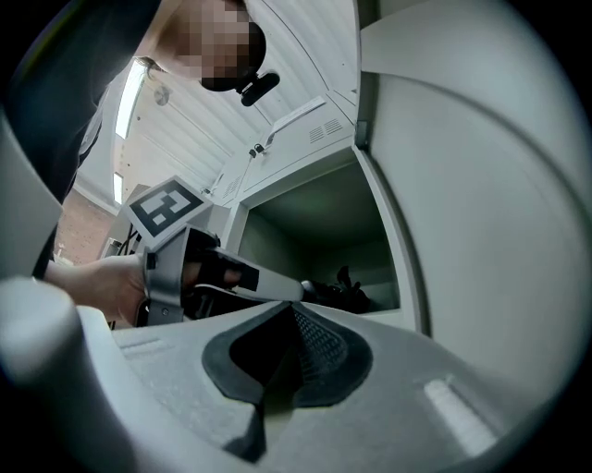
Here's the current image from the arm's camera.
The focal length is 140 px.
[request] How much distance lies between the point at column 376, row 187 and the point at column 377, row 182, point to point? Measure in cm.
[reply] about 0.7 centimeters
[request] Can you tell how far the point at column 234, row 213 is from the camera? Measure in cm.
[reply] about 27.6 centimeters
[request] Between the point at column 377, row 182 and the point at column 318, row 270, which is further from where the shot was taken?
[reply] the point at column 318, row 270
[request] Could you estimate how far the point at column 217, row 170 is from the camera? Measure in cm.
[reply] about 187.7 centimeters
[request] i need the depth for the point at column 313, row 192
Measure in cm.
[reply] about 26.5 centimeters
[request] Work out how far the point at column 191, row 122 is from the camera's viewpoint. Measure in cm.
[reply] about 119.5 centimeters
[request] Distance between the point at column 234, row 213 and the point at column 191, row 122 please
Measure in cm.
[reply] about 197.9 centimeters
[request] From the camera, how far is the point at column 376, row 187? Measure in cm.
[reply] about 11.9 centimeters
